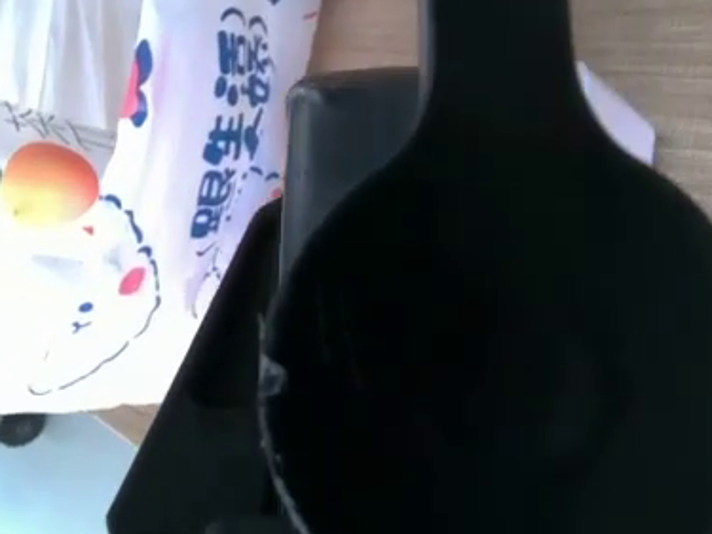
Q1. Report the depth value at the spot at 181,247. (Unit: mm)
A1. 268

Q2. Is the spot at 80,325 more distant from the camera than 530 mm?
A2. Nope

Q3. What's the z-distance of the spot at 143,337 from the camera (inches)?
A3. 10.8

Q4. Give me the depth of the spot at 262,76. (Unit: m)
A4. 0.284

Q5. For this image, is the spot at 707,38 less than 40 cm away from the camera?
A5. Yep

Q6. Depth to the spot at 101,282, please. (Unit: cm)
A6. 24.3

